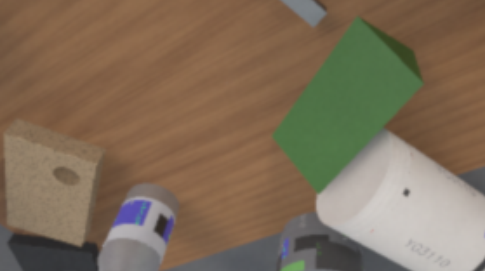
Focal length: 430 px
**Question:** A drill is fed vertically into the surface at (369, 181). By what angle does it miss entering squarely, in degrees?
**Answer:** 90°

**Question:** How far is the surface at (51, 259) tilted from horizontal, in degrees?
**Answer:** 0°

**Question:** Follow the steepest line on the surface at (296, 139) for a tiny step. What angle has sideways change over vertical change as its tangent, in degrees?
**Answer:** 48°

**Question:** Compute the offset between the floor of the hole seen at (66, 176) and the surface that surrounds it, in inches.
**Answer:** 0.3 inches

